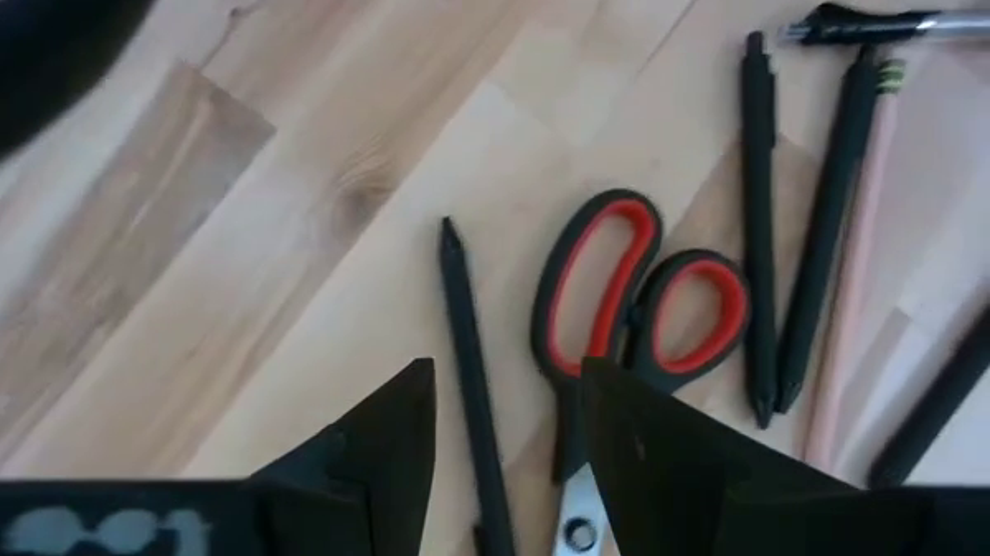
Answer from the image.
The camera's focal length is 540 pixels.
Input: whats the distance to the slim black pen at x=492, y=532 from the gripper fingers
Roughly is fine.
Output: 88 mm
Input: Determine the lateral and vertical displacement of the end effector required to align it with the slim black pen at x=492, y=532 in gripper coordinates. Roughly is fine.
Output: left 2 mm and down 78 mm
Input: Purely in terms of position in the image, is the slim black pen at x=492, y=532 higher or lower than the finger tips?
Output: lower
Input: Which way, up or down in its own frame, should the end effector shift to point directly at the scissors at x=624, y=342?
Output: down
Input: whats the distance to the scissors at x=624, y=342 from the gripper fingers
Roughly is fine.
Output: 88 mm
